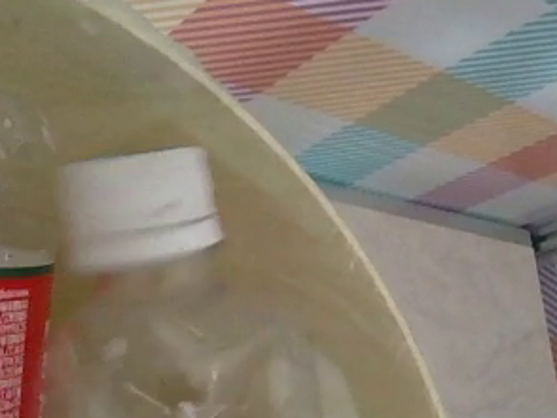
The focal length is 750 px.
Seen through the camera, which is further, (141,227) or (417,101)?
(417,101)

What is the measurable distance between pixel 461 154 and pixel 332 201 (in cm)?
12.1

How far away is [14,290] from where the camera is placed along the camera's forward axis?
14.7 cm

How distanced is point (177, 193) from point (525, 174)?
1.966 ft

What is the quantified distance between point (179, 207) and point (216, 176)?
1.2 cm

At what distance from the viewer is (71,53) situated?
16.0 centimetres

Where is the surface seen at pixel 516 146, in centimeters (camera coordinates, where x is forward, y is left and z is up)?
(64.3, -20.9, 5.5)

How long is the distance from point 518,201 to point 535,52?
0.326 metres

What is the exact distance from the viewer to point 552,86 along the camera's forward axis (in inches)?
21.34

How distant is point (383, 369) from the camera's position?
193 mm

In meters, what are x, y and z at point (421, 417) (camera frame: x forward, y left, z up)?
(0.189, -0.037, -0.055)

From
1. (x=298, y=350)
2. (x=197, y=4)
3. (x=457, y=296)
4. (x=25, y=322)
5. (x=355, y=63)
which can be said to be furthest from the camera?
(x=457, y=296)

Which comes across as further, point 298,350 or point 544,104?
point 544,104

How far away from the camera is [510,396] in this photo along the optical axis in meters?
0.726

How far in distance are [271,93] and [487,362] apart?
375 mm

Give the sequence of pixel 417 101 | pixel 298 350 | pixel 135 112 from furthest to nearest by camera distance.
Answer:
pixel 417 101
pixel 298 350
pixel 135 112

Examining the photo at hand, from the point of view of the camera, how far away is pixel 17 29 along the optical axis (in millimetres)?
154

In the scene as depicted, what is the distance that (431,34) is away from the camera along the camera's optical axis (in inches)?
18.26

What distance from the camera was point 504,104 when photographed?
1.846 feet

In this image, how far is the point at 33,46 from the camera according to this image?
15.8 cm

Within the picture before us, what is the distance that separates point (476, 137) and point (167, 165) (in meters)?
0.484

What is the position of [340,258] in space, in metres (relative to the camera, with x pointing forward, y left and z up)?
(0.188, -0.016, -0.013)
